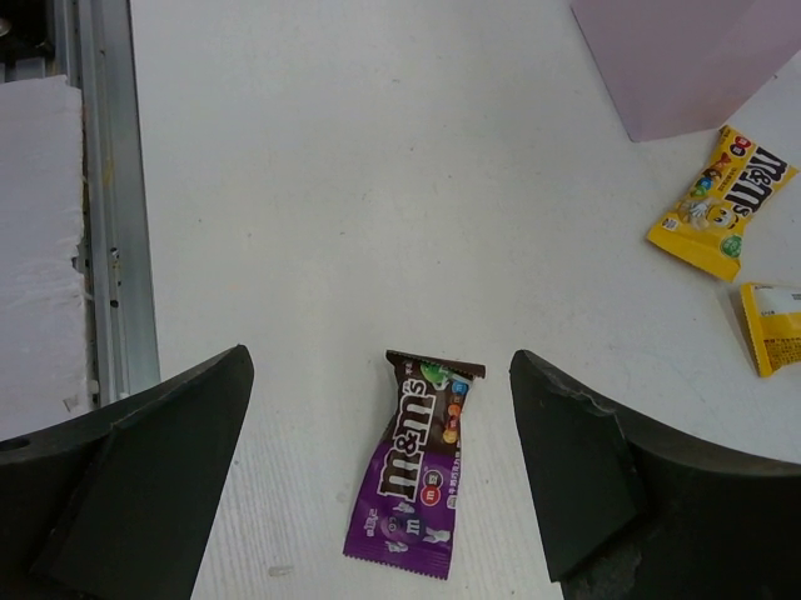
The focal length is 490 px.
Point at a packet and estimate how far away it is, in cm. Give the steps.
Pixel: (404, 511)
Opposite edges: (395, 565), (432, 359)
Apparent size = sqrt((432 - 395)**2 + (565 - 359)**2) = 209 px
True size ~ 12.2 cm
Distance from the camera = focal length * true size / apparent size = 490 * 12.2 / 209 = 28.6 cm
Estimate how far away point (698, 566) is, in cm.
6.1
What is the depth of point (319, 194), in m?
0.36
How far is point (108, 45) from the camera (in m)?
0.40
